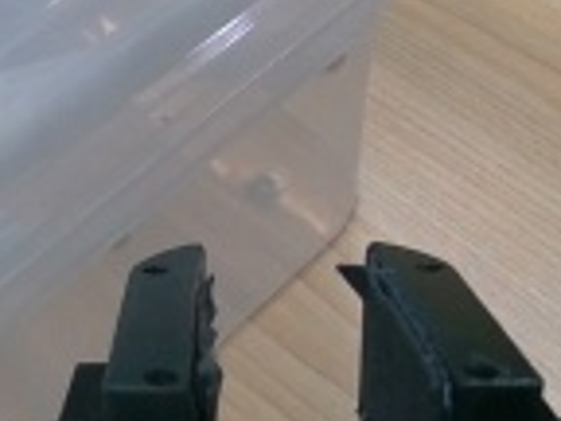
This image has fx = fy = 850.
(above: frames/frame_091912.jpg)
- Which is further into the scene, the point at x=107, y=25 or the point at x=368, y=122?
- the point at x=368, y=122
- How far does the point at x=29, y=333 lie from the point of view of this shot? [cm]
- ~16 centimetres
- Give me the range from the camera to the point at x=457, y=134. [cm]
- ~27 centimetres
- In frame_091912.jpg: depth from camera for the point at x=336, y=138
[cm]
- ~21 centimetres
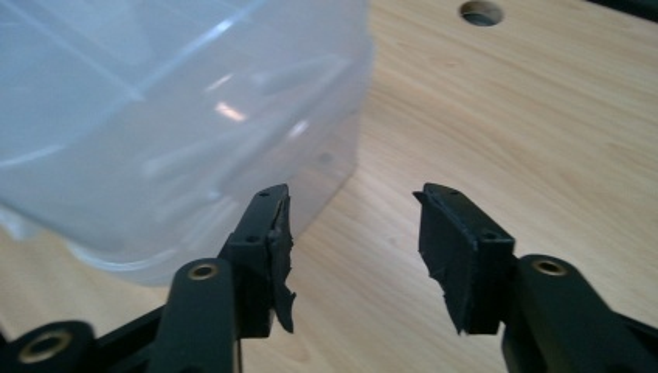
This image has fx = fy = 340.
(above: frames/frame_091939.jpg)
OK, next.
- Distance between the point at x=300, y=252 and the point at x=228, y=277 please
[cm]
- ~19 centimetres
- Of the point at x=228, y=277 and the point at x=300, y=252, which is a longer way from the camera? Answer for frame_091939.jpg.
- the point at x=300, y=252
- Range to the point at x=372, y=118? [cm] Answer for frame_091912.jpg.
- ~28 centimetres
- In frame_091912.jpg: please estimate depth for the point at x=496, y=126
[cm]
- ~27 centimetres
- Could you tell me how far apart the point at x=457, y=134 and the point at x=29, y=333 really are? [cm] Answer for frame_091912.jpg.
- ~16 centimetres
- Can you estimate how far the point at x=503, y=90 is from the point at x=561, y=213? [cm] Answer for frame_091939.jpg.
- ~13 centimetres
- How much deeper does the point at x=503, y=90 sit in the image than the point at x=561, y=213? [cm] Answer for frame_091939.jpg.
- ~6 centimetres
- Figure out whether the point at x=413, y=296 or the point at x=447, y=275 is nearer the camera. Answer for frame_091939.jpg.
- the point at x=447, y=275
